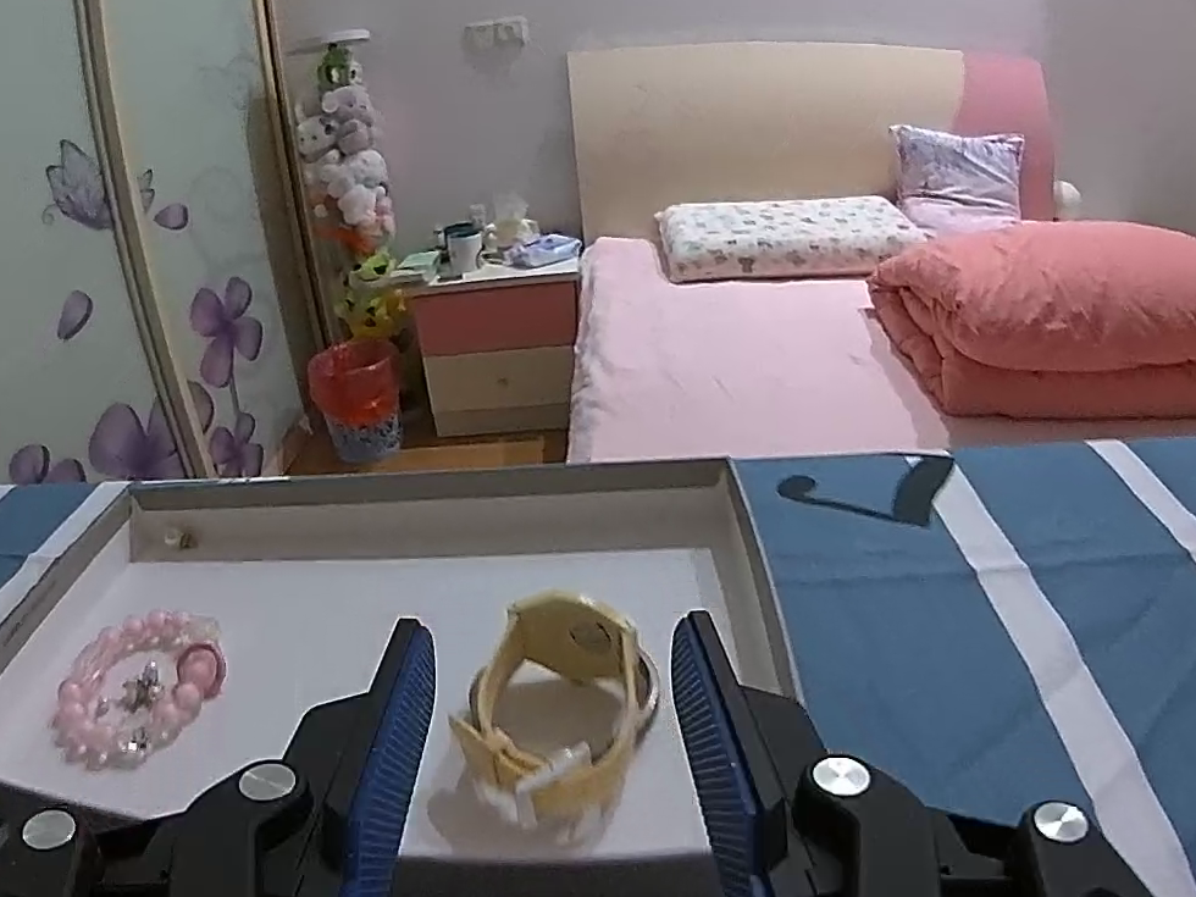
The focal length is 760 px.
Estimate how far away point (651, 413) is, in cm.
116.9
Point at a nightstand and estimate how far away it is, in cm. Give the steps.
Pixel: (502, 339)
Edges: (492, 267), (504, 432)
Size in the image = sqrt((504 - 492)^2 + (432 - 267)^2) = 165 px
Actual size ≈ 46.2 cm
Distance = focal length * actual size / size in the image = 760 * 46.2 / 165 = 212.8 cm
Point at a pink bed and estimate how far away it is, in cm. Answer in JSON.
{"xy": [801, 339], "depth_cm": 136.1}
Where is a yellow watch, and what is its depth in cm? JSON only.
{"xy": [557, 706], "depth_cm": 26.3}
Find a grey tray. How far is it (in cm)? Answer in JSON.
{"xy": [746, 559], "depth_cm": 29.9}
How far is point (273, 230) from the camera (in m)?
2.06
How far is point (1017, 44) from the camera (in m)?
1.76
